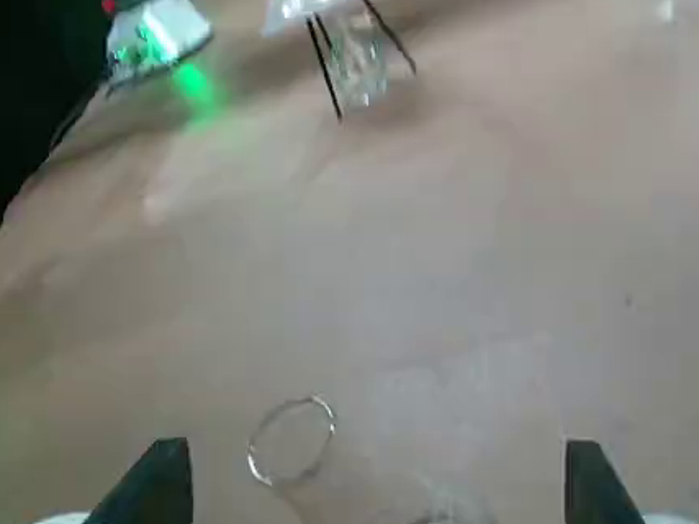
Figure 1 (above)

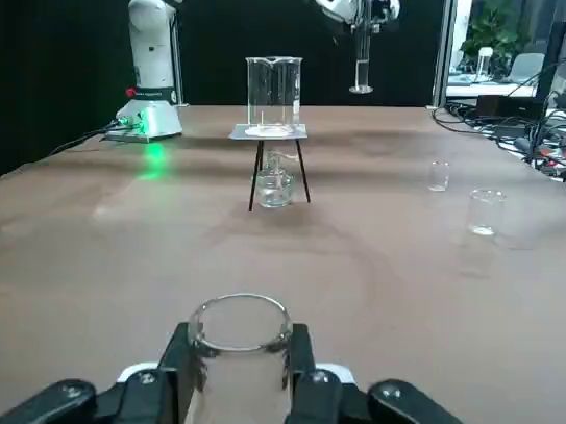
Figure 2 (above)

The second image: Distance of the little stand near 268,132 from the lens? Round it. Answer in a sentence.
I'd estimate 26 inches.
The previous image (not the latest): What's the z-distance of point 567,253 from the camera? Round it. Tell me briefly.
17 inches from the camera.
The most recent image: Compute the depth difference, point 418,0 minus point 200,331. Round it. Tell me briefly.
About 57 inches further away.
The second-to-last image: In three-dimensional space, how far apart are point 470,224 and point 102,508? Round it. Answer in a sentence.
They're about 17 inches apart.
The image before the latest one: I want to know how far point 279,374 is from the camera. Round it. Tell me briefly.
19 inches or so.
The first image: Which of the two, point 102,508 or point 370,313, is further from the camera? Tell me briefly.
Point 370,313, I'd say.
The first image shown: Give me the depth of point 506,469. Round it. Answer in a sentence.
That's 14 inches.
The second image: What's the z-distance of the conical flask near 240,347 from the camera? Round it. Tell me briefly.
Roughly 5 inches from the viewpoint.
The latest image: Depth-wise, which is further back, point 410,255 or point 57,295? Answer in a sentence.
That would be point 410,255.
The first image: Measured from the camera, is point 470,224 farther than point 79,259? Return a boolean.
False
